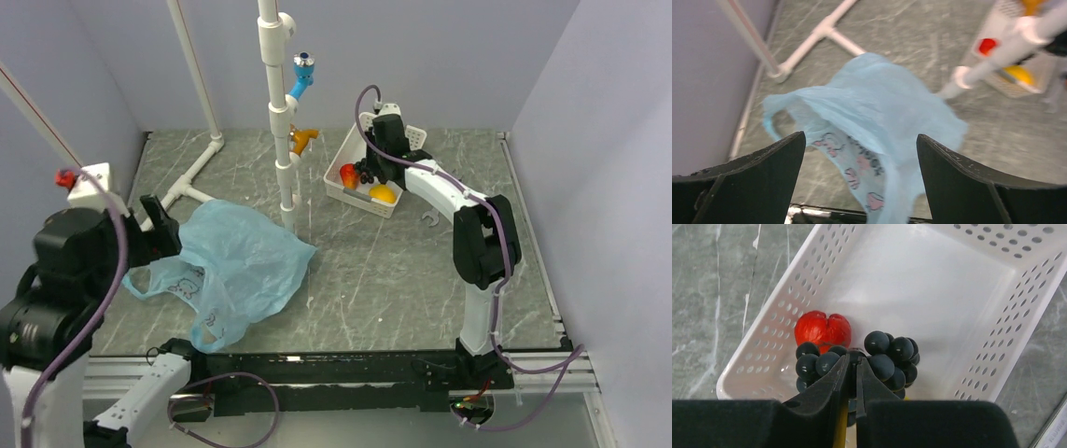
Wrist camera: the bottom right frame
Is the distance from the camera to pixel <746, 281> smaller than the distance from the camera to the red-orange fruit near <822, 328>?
No

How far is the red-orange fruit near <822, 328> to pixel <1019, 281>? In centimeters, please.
Roughly 21.8cm

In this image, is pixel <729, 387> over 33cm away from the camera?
No

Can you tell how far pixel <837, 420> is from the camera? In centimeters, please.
Roughly 8.1cm

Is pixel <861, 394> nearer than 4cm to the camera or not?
No

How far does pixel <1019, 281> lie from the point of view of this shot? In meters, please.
Roughly 0.257m

